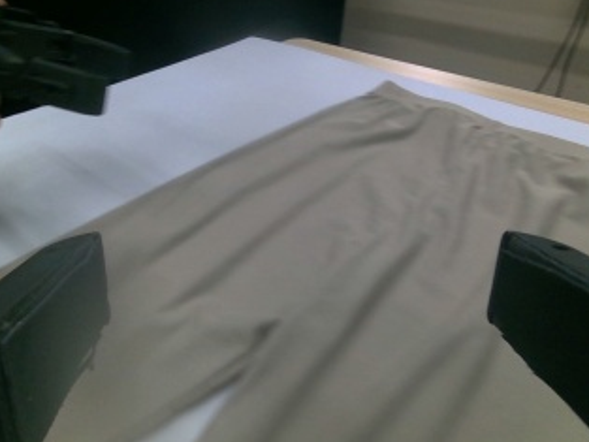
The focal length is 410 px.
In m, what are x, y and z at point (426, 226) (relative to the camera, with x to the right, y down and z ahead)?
(0.088, 0.004, 0.284)

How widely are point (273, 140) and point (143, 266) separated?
18.1 cm

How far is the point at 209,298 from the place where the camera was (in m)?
0.238

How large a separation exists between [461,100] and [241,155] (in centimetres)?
24.6

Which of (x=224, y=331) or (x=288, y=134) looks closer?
(x=224, y=331)

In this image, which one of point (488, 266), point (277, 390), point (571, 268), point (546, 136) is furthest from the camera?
point (546, 136)

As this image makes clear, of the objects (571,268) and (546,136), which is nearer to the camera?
(571,268)

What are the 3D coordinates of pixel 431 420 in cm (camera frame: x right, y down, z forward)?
(6.1, 8.9, 18.7)

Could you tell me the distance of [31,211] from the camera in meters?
0.306

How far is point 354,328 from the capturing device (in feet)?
0.728

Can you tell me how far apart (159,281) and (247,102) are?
0.264 metres

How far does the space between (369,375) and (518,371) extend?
0.234 ft

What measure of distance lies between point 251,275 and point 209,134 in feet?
0.641

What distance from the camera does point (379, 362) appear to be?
208 mm

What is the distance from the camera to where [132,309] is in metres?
0.232

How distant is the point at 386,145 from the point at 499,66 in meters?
1.293

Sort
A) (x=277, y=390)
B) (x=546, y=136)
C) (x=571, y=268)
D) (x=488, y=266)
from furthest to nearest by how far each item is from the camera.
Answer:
(x=546, y=136) → (x=488, y=266) → (x=277, y=390) → (x=571, y=268)

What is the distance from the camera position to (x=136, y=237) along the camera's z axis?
28.0 cm

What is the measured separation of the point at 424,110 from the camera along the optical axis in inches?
15.97

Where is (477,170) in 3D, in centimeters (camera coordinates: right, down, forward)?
(14.3, -4.0, 33.5)

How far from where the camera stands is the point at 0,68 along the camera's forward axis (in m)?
0.218

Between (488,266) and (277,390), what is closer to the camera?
(277,390)

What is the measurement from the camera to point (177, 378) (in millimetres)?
199
